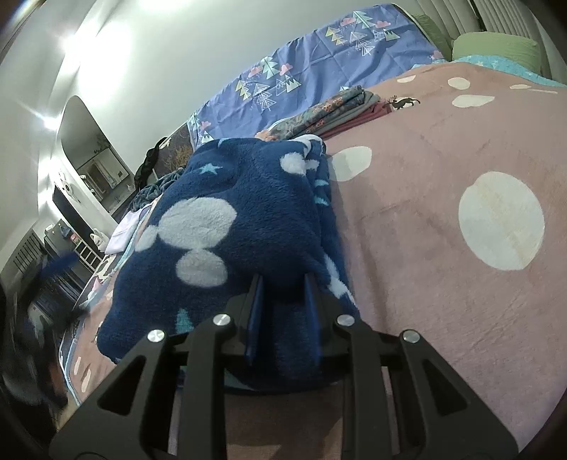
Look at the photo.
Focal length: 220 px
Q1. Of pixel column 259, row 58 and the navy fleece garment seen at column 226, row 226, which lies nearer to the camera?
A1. the navy fleece garment seen at column 226, row 226

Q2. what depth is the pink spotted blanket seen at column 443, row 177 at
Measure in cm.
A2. roughly 13.2 centimeters

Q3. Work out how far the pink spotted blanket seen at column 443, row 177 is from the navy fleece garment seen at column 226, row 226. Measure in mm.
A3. roughly 161 millimeters

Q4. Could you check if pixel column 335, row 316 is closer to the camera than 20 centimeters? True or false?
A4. true

